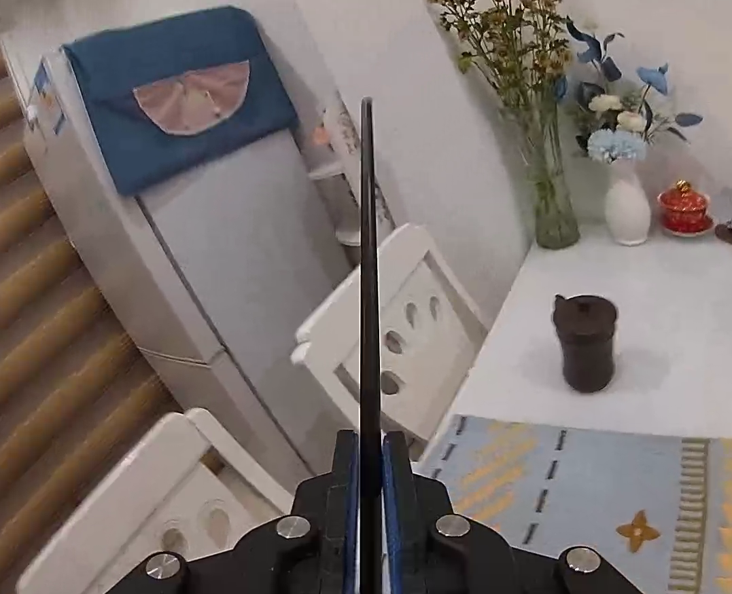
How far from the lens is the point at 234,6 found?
91.2 centimetres

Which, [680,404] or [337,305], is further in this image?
[337,305]

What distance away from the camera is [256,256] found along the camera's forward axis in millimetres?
966

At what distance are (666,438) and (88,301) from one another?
1500 mm

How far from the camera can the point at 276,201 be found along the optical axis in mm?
1015

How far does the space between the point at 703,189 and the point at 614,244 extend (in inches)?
9.38

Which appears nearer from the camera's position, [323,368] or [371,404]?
[371,404]

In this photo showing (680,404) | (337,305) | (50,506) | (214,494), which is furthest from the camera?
(50,506)

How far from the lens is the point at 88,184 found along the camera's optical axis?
72.0 centimetres

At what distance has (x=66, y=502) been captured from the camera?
3.341 ft

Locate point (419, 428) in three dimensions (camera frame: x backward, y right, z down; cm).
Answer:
(-56.8, 7.6, 18.4)

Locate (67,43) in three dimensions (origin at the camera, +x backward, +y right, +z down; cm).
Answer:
(-58.4, -60.8, -55.1)

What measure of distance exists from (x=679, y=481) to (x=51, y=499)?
5.235 feet

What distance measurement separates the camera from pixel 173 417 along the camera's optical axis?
17.08 inches

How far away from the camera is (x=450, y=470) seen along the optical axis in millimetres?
425

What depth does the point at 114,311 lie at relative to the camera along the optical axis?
3.844 feet

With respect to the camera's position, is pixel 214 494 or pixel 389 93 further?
pixel 389 93

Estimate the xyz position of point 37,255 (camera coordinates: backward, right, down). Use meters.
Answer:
(-1.036, -1.045, -0.163)

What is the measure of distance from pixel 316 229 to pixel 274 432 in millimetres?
540

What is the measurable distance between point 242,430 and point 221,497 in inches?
22.67

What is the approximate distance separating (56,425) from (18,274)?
505 mm

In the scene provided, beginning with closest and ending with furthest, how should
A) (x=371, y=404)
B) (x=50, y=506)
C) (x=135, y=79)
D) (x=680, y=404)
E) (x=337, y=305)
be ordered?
(x=371, y=404), (x=680, y=404), (x=337, y=305), (x=135, y=79), (x=50, y=506)

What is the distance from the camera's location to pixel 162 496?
0.395 meters
